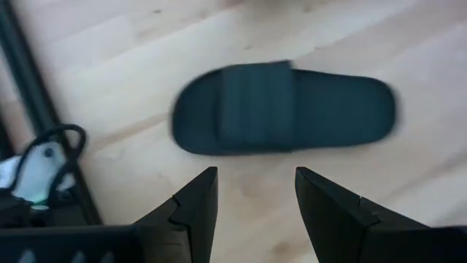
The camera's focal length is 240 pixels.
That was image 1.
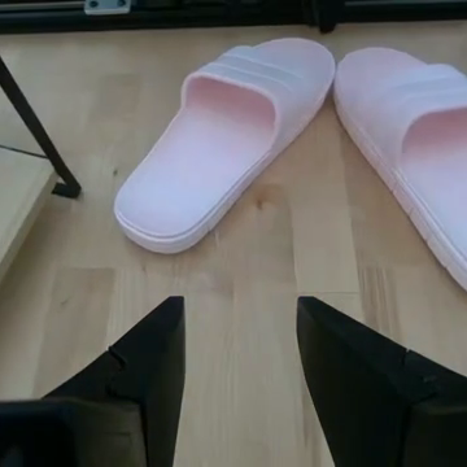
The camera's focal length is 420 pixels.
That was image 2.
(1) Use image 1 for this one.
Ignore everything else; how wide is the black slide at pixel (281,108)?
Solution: approximately 84 mm
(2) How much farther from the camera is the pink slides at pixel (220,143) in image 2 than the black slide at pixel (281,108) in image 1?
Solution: 143 mm
